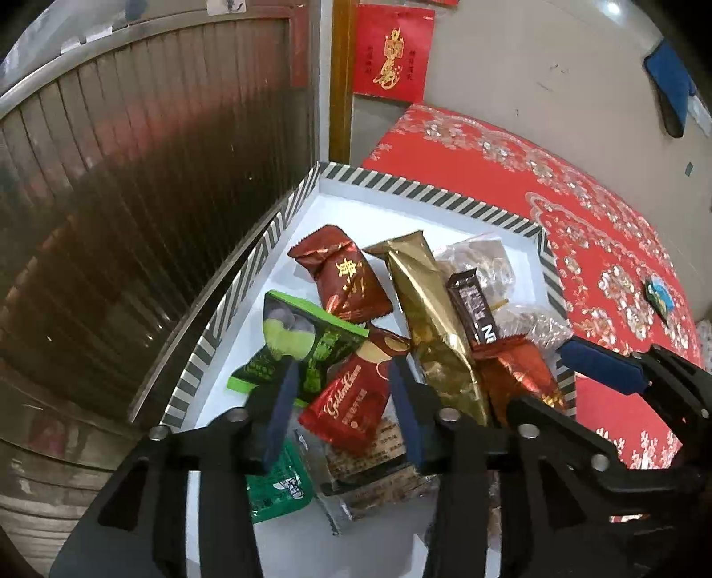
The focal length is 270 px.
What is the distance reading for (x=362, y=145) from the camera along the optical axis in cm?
68.8

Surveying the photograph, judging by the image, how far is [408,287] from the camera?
15.7cm

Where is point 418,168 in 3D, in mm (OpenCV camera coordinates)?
(95, -154, 309)

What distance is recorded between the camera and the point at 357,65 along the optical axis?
49.6 cm

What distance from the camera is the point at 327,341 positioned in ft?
0.46

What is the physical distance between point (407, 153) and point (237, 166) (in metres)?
0.27

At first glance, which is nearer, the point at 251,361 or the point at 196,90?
the point at 251,361

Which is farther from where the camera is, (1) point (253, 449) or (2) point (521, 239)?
(2) point (521, 239)

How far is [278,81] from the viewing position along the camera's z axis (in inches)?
15.00

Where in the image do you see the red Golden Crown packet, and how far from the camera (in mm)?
[352,400], 128 mm

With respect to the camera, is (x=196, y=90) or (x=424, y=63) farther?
(x=424, y=63)

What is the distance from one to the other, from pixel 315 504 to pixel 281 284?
14.5 cm

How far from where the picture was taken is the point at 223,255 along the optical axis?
0.45 m

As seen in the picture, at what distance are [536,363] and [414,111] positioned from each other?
54.1 centimetres

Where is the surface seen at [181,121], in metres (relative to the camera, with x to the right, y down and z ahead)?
(-0.199, -0.211, 0.247)

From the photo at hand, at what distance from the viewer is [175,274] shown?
34.7 cm

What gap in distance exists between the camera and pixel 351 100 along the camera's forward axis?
0.58 meters

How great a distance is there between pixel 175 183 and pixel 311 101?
0.40 metres
